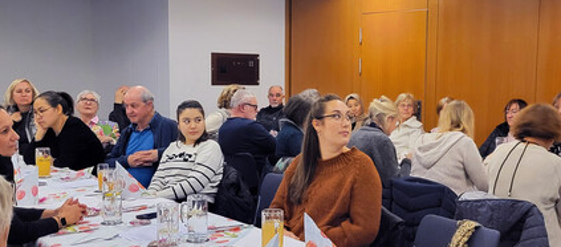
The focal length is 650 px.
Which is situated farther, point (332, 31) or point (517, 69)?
point (332, 31)

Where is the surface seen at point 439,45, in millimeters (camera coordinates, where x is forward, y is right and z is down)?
(7313, 1806, -884)

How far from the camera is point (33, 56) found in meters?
9.64

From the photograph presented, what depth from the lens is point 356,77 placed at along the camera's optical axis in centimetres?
836

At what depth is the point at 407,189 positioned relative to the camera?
3343 millimetres

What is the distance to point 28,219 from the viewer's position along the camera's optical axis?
3098 mm

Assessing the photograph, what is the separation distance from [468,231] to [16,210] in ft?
6.67

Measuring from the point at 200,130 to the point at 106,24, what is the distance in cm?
608

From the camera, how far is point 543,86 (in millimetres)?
6351

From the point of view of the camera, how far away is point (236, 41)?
8641mm

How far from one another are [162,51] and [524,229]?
20.3 feet

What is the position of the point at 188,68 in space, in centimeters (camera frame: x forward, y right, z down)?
(833, -113, -68)

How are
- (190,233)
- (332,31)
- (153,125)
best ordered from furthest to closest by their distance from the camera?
(332,31) → (153,125) → (190,233)

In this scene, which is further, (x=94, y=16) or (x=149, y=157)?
(x=94, y=16)

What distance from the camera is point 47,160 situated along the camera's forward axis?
4.48m

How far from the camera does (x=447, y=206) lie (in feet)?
10.5

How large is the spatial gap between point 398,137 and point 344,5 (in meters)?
2.66

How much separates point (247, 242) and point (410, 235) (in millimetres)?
960

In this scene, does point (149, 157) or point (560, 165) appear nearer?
point (560, 165)

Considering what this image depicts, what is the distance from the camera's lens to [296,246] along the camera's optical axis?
2.55m

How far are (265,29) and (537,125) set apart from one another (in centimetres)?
592

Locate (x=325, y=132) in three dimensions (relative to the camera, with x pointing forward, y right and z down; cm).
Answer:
(309, 21, 4)

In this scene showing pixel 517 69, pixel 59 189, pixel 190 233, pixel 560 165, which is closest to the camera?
pixel 190 233
